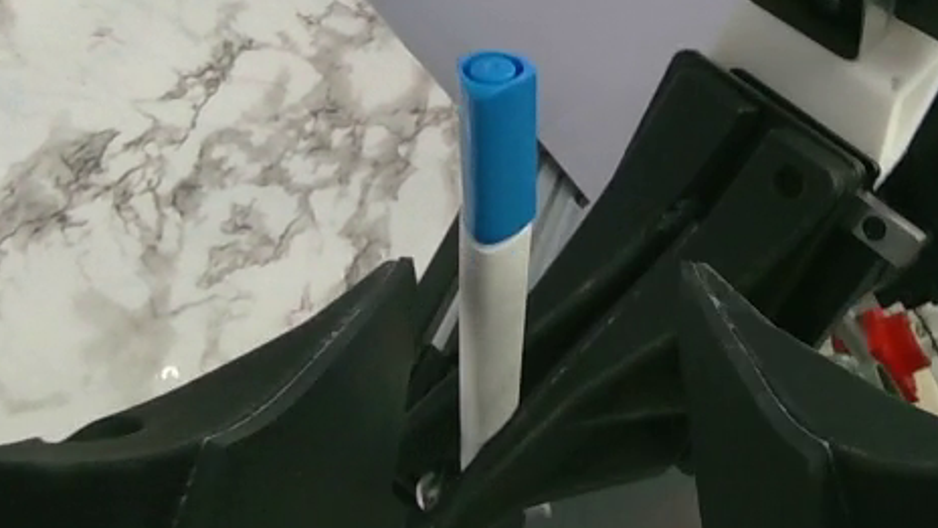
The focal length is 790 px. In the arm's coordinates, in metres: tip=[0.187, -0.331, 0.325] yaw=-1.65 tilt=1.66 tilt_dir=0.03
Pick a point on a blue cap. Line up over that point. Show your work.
Blue cap: pixel (498, 83)
Spot straight below the gripper: (519, 295)
Error right in the image ≈ -0.039 m
Error up in the image ≈ -0.003 m
Image right, in the arm's axes = (cos(yaw), sin(yaw)) = (cos(-1.65), sin(-1.65)) = (-0.079, -0.997)
Image up, in the arm's axes = (-sin(yaw), cos(yaw)) = (0.997, -0.079)
Move = error right * image right + error up * image up = -0.039 * (-0.079, -0.997) + (-0.003) * (0.997, -0.079) = (0.000, 0.039) m
New position = tip + move = (0.187, -0.331) + (0.000, 0.039) = (0.187, -0.292) m
Distance to move = sqrt(0.000^2 + 0.039^2) = 0.039 m
Lined up already (within 0.02 m)? 0.039 >= 0.02, so no
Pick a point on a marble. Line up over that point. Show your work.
Marble: pixel (186, 138)
Spot straight below the gripper: (519, 295)
Error right in the image ≈ -0.007 m
Error up in the image ≈ 0.275 m
Image right, in the arm's axes = (cos(yaw), sin(yaw)) = (cos(-1.65), sin(-1.65)) = (-0.079, -0.997)
Image up, in the arm's axes = (-sin(yaw), cos(yaw)) = (0.997, -0.079)
Move = error right * image right + error up * image up = -0.007 * (-0.079, -0.997) + 0.275 * (0.997, -0.079) = (0.275, -0.015) m
New position = tip + move = (0.187, -0.331) + (0.275, -0.015) = (0.462, -0.346) m
Distance to move = sqrt(0.275^2 + (-0.015)^2) = 0.275 m
Lined up already (within 0.02 m)? 0.275 >= 0.02, so no
